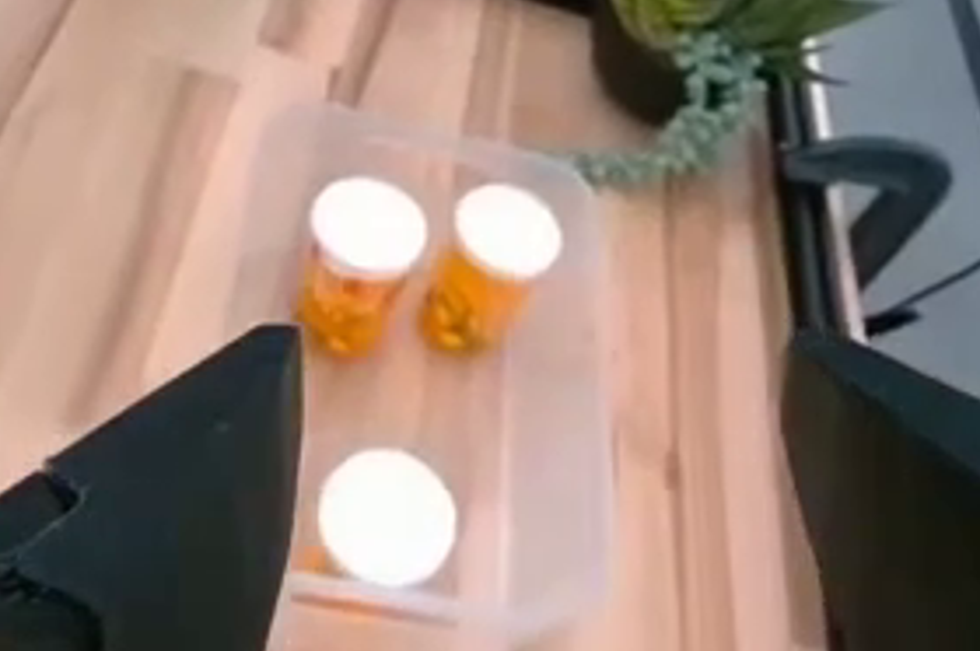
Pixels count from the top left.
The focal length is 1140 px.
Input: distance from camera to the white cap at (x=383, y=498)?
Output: Around 37.0 cm.
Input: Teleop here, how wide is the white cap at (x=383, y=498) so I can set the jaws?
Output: Around 4.5 cm.
